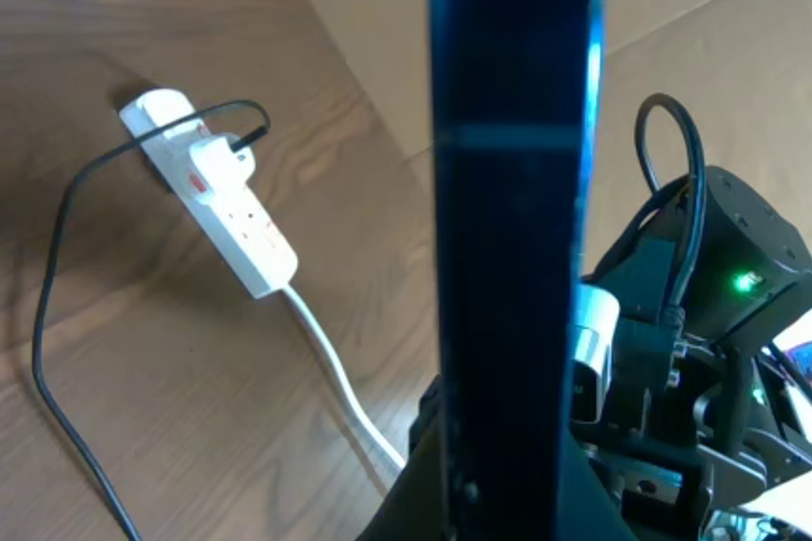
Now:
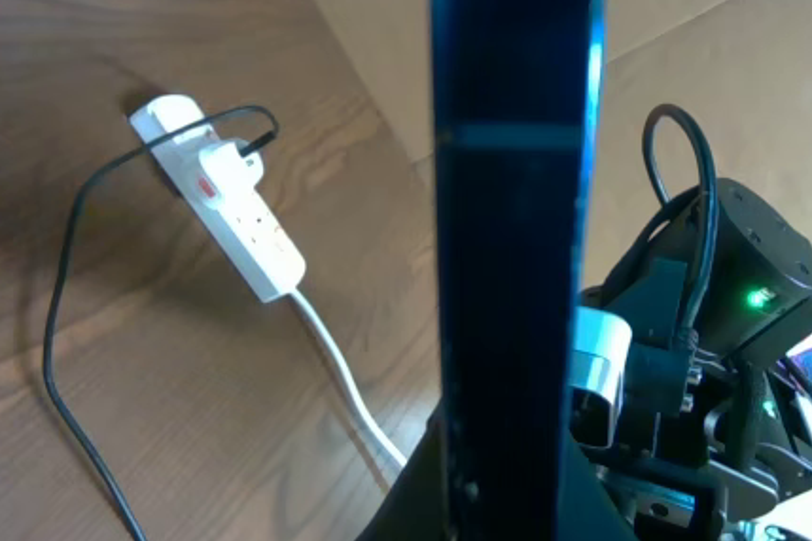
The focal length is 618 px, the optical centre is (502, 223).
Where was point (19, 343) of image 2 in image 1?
[9, 339]
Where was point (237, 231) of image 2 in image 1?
[229, 227]
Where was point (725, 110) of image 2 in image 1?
[719, 106]
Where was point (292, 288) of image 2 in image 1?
[284, 284]
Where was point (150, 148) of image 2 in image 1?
[140, 143]
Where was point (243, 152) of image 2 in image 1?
[234, 147]
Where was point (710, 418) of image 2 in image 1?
[700, 404]
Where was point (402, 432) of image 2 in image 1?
[395, 427]
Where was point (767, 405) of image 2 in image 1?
[756, 392]
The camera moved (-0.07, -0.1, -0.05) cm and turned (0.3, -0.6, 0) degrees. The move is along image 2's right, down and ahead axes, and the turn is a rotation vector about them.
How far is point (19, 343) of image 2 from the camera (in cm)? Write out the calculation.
In image 1: (9, 339)
Lens distortion: too large to triangulate
Depth ≈ 38.5 cm
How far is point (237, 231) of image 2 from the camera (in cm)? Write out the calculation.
In image 1: (229, 227)
Lens distortion: small
Corrected for the turn = (229, 227) rotated by (-0.3, 0.6, 0) degrees = (237, 230)
Disparity in y = 230 - 231 = -1 px, too small to triangulate
Depth ≈ 55.4 cm
